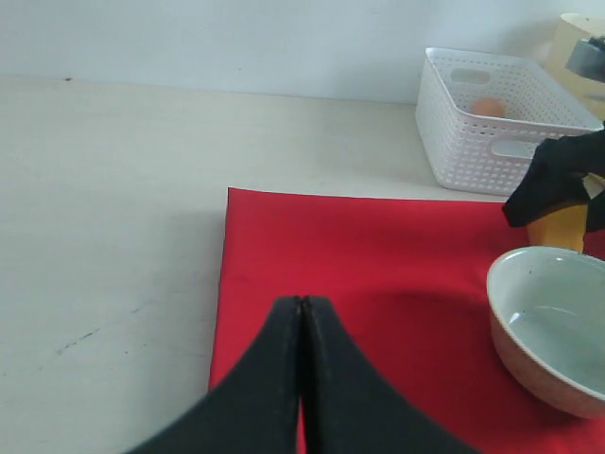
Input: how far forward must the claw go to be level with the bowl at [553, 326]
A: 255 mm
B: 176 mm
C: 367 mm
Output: B
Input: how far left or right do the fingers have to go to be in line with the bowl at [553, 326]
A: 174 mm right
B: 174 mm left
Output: A
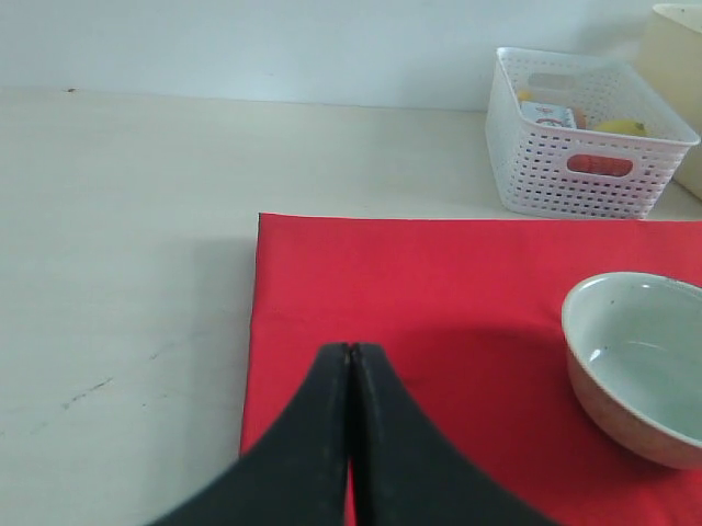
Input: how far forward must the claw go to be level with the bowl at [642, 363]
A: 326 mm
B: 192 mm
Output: B
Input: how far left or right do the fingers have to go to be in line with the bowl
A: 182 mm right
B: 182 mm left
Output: A
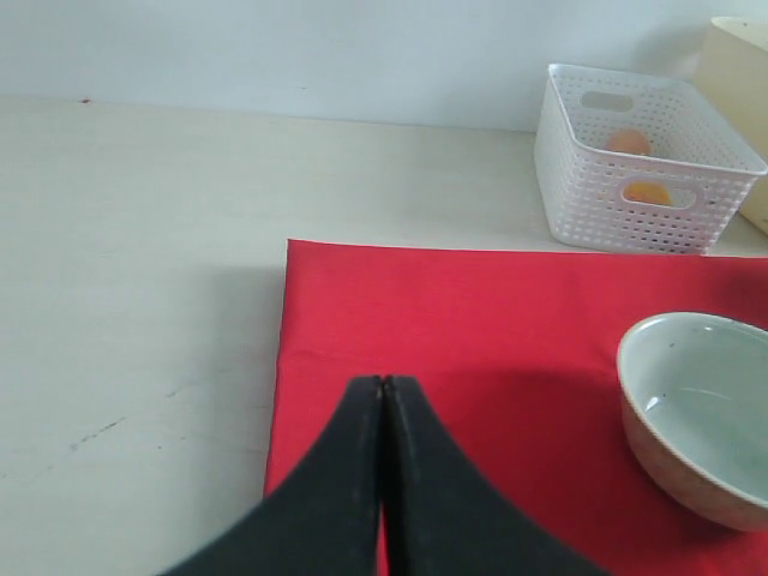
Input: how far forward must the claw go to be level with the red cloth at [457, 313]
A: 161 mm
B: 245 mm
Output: B
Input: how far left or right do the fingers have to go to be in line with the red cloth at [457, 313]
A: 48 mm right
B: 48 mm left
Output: A
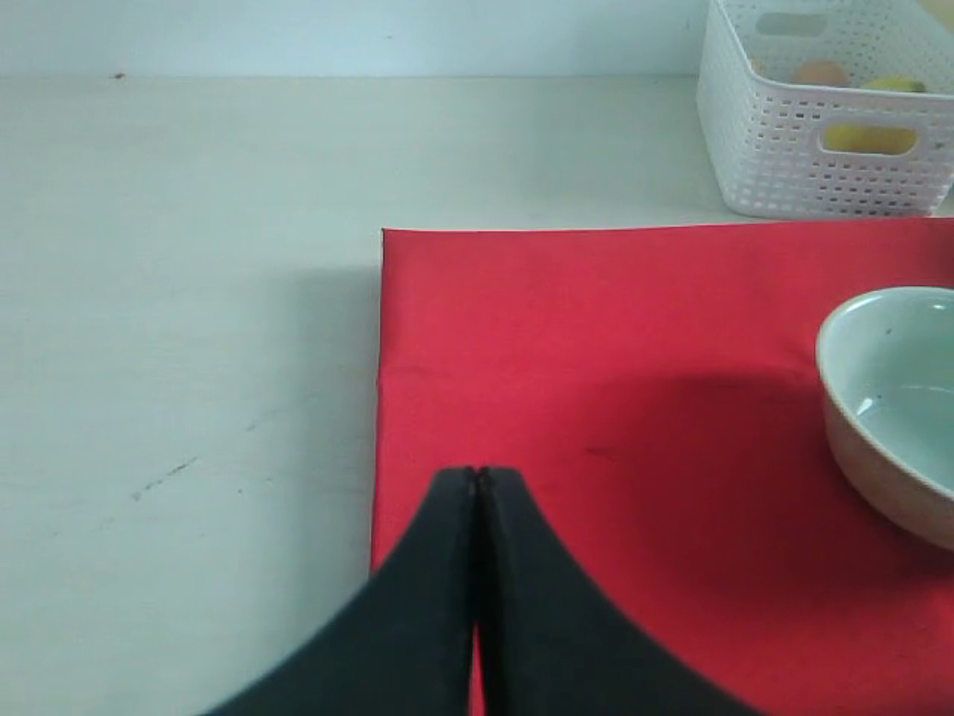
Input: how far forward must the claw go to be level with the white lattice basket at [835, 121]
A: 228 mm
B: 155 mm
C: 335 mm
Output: C
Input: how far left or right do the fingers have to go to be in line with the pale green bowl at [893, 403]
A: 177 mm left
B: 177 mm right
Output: B
